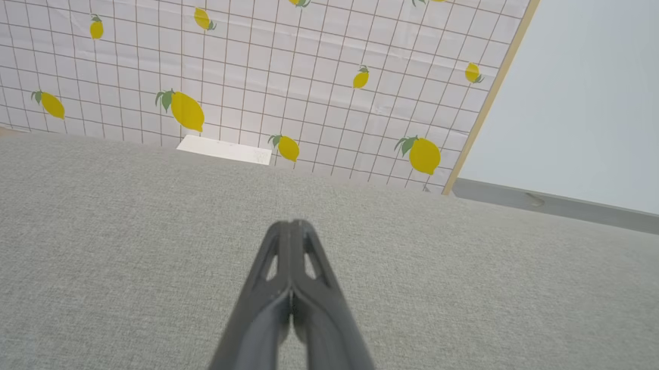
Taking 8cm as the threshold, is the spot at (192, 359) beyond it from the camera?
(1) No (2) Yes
(2) Yes
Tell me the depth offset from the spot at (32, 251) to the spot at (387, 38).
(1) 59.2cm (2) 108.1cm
(1) 59.2cm
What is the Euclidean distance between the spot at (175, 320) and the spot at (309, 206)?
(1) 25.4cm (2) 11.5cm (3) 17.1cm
(3) 17.1cm
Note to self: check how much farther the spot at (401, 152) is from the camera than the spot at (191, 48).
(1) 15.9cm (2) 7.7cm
(1) 15.9cm
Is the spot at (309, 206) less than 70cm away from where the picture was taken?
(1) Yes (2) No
(1) Yes
